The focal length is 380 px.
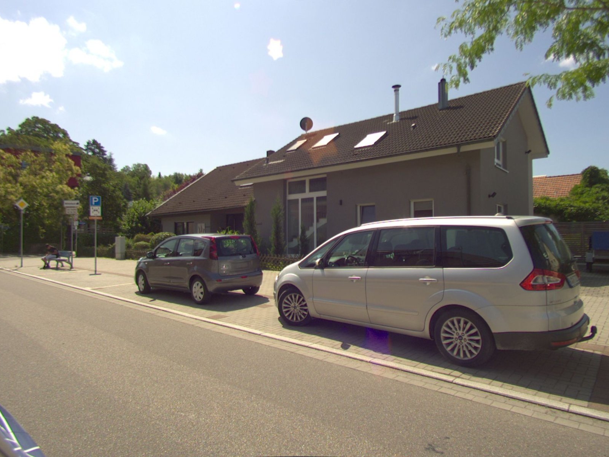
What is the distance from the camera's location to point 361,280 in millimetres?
5213

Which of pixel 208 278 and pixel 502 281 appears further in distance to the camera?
pixel 208 278

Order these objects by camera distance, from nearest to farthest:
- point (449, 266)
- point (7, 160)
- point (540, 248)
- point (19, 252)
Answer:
point (540, 248), point (449, 266), point (19, 252), point (7, 160)

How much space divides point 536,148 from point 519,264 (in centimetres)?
2083

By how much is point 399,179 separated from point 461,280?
12.1 metres

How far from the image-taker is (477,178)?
1388 cm

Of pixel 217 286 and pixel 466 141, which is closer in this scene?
pixel 217 286

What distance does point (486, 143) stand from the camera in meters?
13.0

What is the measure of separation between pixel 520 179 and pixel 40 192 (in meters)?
37.8

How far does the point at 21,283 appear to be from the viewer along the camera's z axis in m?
13.1

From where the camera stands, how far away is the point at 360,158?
16273mm

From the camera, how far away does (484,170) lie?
14107 millimetres

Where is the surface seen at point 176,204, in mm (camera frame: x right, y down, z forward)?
(-9667, -1735, 28621)

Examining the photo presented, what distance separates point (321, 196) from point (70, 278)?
1128 centimetres

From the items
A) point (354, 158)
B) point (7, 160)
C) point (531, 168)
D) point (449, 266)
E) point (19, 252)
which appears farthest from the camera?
point (7, 160)

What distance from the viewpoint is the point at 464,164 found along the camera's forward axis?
46.6 feet

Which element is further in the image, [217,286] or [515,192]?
[515,192]

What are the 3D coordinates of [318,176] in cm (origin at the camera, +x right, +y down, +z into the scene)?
(71, -249, 1876)

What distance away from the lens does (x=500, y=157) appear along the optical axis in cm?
1698

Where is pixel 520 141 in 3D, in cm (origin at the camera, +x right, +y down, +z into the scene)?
(1101, -429, 1937)

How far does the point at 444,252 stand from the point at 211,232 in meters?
22.3

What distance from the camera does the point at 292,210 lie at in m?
20.8

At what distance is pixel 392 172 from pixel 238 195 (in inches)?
450
